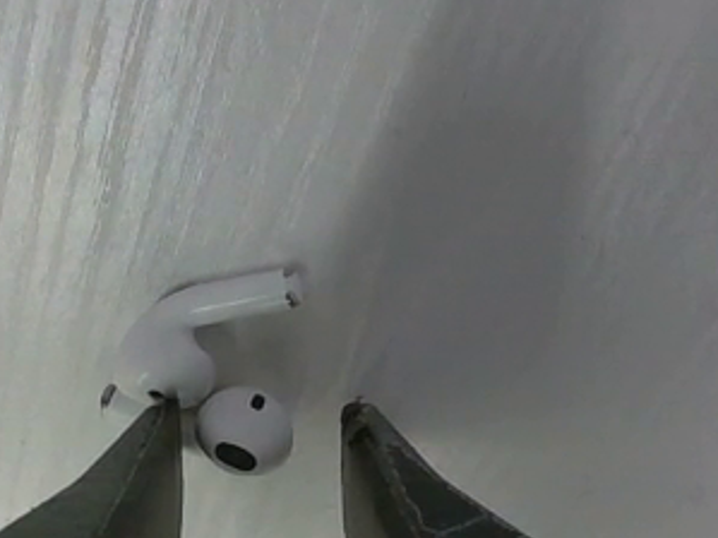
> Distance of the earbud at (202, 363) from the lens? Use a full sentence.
The range from the camera to the earbud at (202, 363) is 14.8 centimetres.
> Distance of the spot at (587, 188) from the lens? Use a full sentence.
The range from the camera to the spot at (587, 188) is 13.6 centimetres.
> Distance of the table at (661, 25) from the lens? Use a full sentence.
The range from the camera to the table at (661, 25) is 12.7 centimetres.
